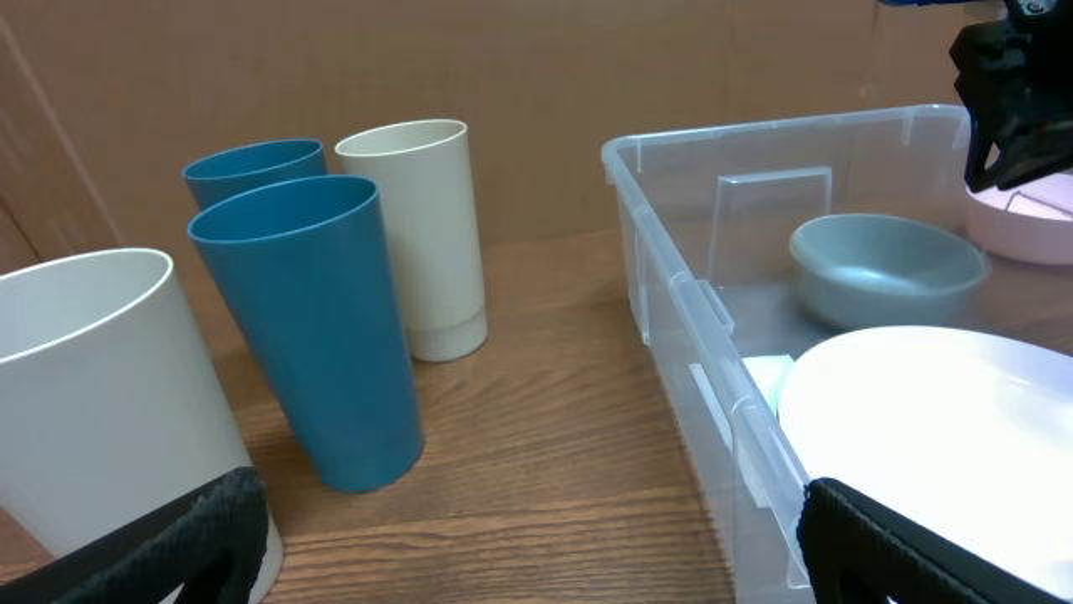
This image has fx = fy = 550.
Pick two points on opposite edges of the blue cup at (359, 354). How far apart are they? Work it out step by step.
Real span ≈ 17.9 cm
Edge pixels: (269, 187), (416, 460)
Span in the image = √((416 - 269)² + (460 - 187)²) = 310 px
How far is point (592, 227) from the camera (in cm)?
62.3
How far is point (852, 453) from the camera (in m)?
0.282
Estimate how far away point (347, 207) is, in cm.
30.2
